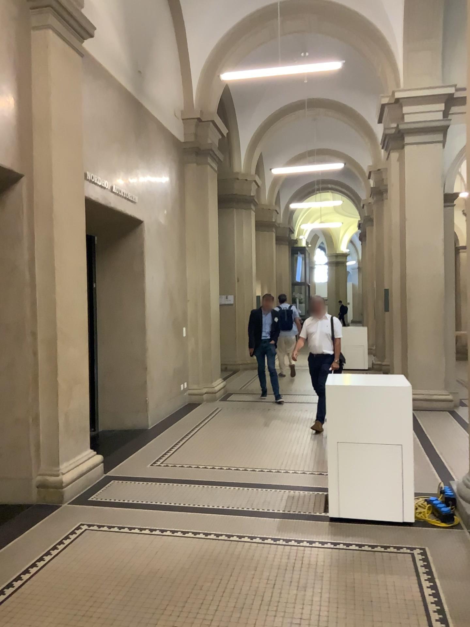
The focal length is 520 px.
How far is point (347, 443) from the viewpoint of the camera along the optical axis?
151 inches

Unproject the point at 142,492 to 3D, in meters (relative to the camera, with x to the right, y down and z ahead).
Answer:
(-0.78, 1.56, 4.41)

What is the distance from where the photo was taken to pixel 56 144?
4391mm

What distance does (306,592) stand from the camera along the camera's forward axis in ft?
9.51

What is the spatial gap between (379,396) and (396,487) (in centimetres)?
65

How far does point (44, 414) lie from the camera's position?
434 centimetres

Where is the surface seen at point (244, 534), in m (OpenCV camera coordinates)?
(0.07, 1.57, 3.62)

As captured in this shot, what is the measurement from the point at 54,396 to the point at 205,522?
5.34ft

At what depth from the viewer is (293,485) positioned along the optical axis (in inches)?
178

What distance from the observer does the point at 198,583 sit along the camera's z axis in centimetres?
301

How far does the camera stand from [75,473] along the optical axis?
4.66m

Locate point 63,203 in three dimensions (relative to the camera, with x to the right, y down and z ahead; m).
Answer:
(-1.45, -0.88, 4.45)

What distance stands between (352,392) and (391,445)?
0.46 meters

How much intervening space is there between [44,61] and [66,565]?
385 cm

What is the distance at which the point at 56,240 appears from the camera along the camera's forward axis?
4387mm

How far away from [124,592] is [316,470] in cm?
237

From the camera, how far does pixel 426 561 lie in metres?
3.18
